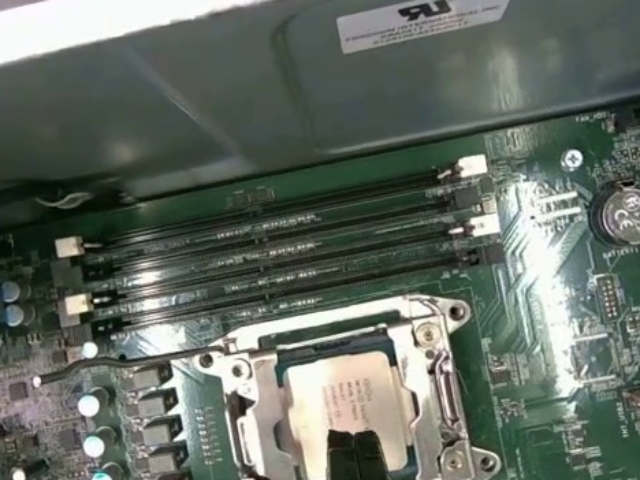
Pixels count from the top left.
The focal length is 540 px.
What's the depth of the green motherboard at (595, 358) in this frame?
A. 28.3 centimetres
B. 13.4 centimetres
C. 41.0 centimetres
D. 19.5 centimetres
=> D.
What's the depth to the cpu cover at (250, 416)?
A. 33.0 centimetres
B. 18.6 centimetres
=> B.
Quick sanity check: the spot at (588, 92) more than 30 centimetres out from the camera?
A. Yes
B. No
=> B.
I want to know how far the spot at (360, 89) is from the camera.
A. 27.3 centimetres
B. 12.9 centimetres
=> B.
